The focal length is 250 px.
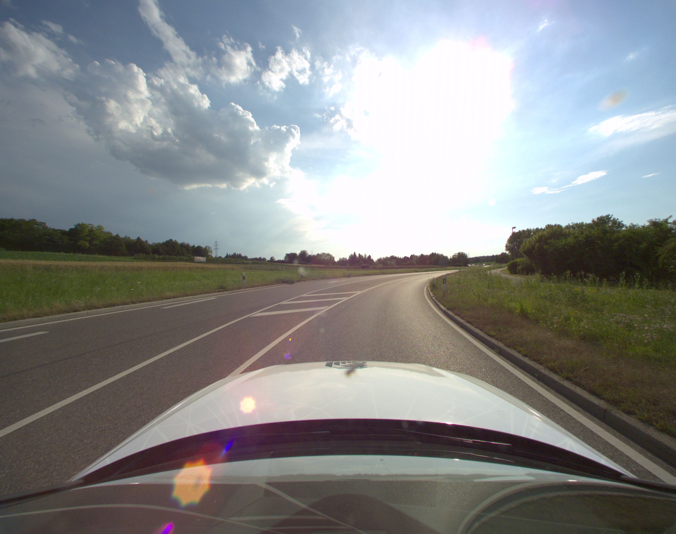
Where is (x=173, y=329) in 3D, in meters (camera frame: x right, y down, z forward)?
(-4.07, 1.53, 6.09)

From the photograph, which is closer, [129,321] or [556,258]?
[129,321]

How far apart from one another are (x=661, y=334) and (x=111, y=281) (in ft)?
59.2

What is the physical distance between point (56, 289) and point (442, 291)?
1565 centimetres

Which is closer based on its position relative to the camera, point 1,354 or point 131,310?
point 1,354

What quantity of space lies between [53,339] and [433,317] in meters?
8.99

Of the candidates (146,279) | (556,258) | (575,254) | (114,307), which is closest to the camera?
(114,307)

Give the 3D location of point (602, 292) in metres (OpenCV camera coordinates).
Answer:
(8.09, 0.81, 7.87)

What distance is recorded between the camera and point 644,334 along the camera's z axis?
3685mm

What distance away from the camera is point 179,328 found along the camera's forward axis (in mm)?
6253

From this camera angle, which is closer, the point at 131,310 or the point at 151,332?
the point at 151,332

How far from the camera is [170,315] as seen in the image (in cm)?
780

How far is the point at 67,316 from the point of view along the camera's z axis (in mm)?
7174

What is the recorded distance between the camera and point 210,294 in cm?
1279

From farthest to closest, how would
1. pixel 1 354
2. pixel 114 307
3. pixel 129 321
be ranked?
pixel 114 307
pixel 129 321
pixel 1 354

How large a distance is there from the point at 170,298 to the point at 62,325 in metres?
4.38

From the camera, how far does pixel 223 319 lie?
24.0 feet

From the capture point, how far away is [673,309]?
484 centimetres

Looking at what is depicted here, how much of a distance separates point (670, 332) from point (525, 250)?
71.1 ft

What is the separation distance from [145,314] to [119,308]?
1.50 meters

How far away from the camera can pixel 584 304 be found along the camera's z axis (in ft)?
19.1

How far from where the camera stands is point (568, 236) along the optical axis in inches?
764

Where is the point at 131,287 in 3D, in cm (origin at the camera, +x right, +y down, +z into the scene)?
(-1038, 109, 1244)
